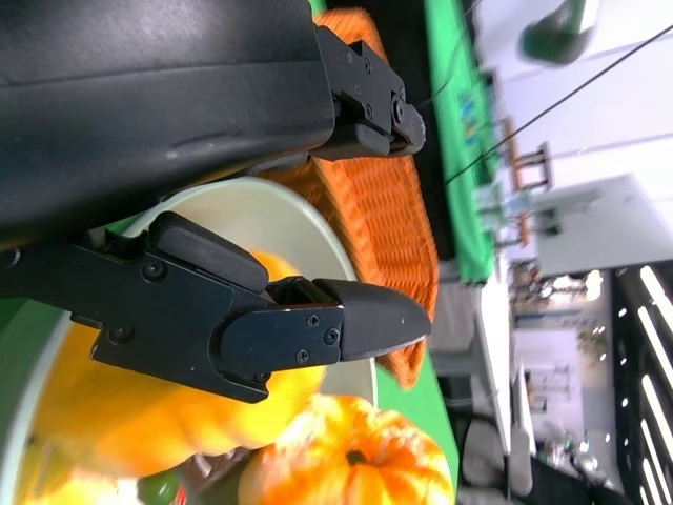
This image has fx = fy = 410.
From where the picture was taken, pixel 647,142 is about 6 feet away.
The z-distance from the camera to pixel 489,27 is 5 feet.
Pixel 564,155 is at a depth of 6 feet.
The z-distance from the camera to pixel 587,285 is 17 feet.
Of pixel 579,247 and the basket seen at 384,221, the camera is closer to the basket seen at 384,221.
